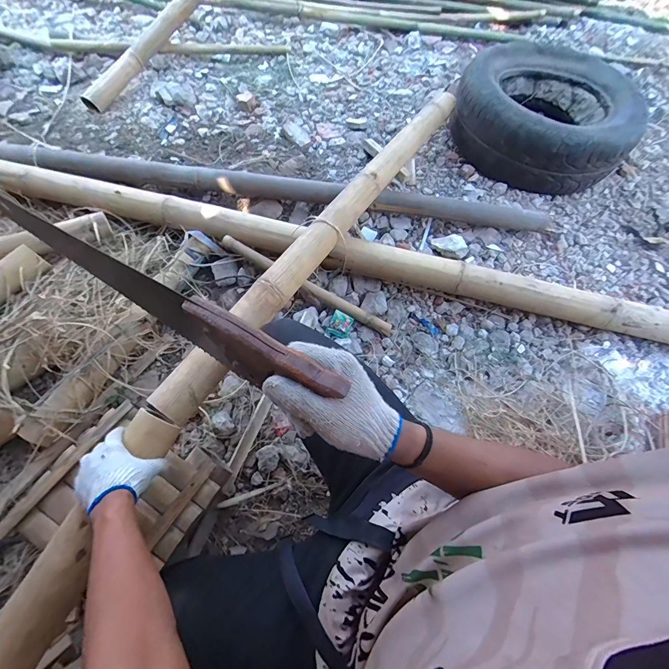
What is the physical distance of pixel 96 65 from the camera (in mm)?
1327

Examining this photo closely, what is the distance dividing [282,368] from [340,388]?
2.15 inches

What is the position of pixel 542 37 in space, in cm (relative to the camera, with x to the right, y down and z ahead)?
(92.2, -131.3, 149.5)

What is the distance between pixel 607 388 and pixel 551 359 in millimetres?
141

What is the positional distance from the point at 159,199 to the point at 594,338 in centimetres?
124.0

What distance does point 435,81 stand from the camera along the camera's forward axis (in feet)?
4.51

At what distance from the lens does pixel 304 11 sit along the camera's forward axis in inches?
60.73

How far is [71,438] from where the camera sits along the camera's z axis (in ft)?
2.45

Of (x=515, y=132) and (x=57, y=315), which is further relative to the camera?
(x=515, y=132)

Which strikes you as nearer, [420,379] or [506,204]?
[420,379]

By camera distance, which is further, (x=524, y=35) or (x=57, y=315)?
(x=524, y=35)

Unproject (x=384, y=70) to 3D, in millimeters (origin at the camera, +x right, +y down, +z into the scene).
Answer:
(211, -1108, 1422)

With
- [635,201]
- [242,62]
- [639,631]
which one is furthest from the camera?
[242,62]

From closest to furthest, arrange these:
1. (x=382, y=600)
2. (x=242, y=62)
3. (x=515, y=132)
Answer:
(x=382, y=600) < (x=515, y=132) < (x=242, y=62)

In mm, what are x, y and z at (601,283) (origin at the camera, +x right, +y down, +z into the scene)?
(805, -153, 1019)

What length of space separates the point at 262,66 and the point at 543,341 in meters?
1.52

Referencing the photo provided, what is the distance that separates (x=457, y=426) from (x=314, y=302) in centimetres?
49.2

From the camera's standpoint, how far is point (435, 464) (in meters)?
0.35

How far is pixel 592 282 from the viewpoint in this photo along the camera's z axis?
1.02 m

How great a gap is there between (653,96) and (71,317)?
7.277 feet

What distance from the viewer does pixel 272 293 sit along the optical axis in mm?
729

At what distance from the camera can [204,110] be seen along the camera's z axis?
127.3cm

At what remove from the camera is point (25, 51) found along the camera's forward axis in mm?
1355
